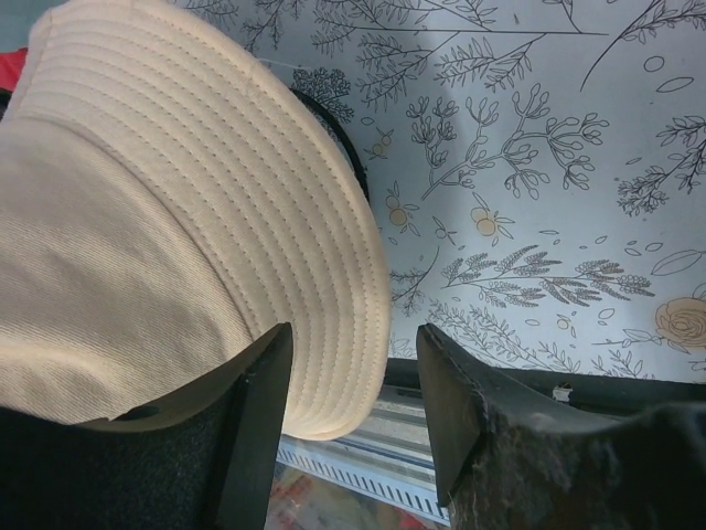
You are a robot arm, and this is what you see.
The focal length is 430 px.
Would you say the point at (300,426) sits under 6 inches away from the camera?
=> nope
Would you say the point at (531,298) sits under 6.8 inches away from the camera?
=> nope
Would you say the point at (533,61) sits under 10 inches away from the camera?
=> yep
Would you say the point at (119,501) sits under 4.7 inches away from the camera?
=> yep
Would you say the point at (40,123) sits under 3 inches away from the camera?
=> nope
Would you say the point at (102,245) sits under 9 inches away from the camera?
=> yep
